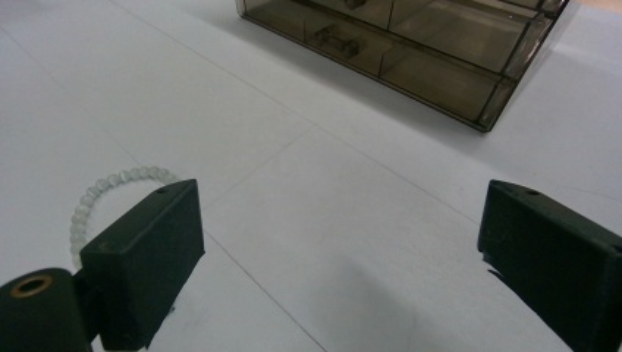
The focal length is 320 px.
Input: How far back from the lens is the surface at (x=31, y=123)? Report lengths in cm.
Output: about 20.5 centimeters
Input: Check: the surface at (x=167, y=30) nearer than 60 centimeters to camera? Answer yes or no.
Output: yes
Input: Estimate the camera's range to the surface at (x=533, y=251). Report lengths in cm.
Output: about 7.5 centimeters
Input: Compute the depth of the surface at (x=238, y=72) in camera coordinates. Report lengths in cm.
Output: about 23.8 centimeters
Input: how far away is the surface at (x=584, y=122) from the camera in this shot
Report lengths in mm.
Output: about 202 millimeters
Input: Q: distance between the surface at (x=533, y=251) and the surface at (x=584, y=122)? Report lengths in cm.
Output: about 18.4 centimeters
